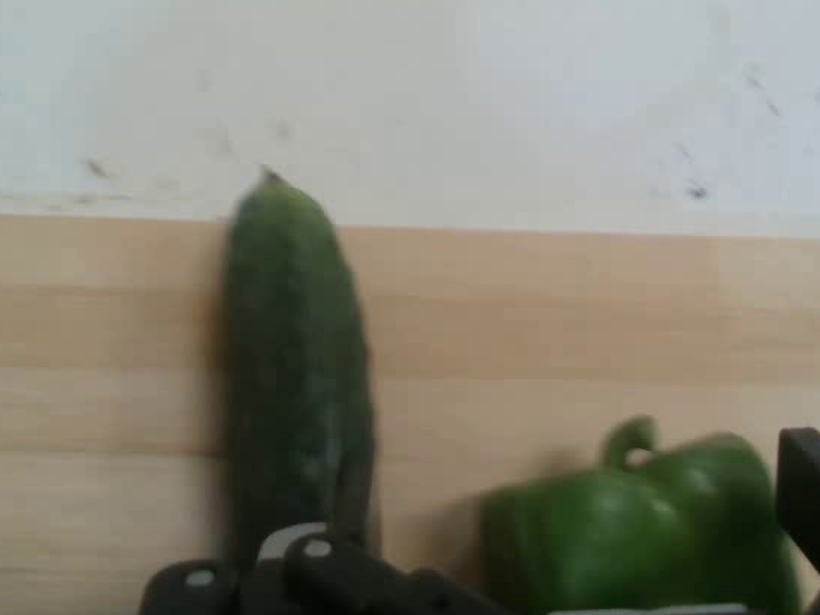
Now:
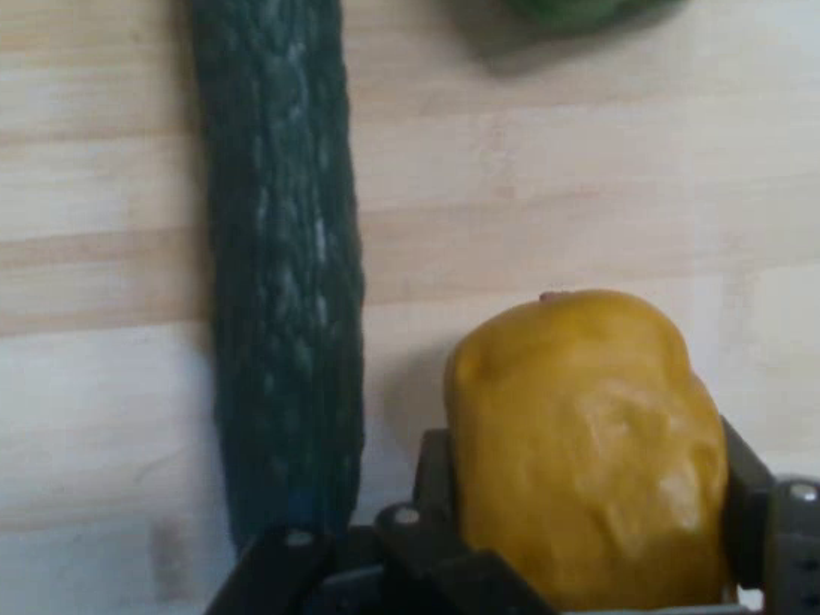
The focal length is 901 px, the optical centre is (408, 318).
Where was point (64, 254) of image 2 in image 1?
out of view
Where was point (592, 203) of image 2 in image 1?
out of view
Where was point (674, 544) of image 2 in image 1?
out of view
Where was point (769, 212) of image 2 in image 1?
out of view
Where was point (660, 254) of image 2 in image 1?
out of view
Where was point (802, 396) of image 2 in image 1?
out of view
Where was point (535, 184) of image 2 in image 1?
out of view
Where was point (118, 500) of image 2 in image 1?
out of view
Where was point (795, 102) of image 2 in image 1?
out of view
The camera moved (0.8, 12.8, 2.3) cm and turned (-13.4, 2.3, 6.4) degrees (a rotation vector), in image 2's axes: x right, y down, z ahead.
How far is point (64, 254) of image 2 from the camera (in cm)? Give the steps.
Same point in image 1: out of view, so can't triangulate
Depth ≈ 22.8 cm
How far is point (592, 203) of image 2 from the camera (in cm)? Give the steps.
Same point in image 1: out of view, so can't triangulate
Depth ≈ 23.9 cm
